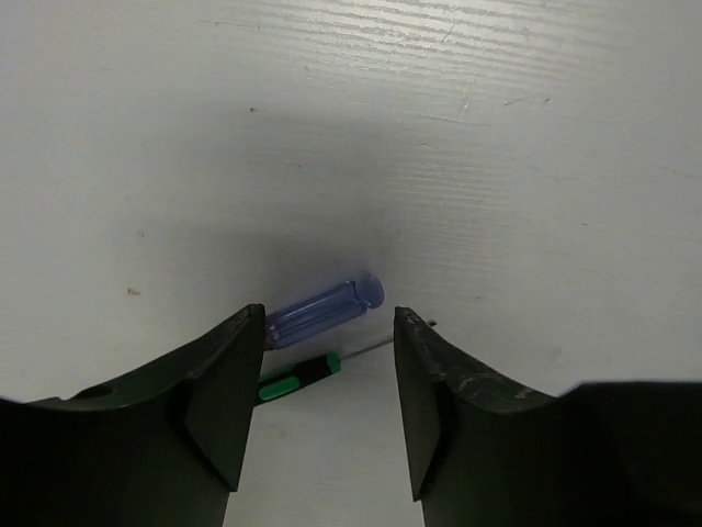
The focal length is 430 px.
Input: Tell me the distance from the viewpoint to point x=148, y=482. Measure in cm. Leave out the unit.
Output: 6.7
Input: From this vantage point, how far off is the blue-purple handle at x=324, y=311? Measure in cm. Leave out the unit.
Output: 19.0
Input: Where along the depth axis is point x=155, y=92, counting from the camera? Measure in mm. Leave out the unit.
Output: 168
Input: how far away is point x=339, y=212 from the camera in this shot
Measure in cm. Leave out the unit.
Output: 18.2
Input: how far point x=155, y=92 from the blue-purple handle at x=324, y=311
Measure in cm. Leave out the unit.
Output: 11.2
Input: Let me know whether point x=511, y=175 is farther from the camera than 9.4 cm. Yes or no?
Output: Yes.
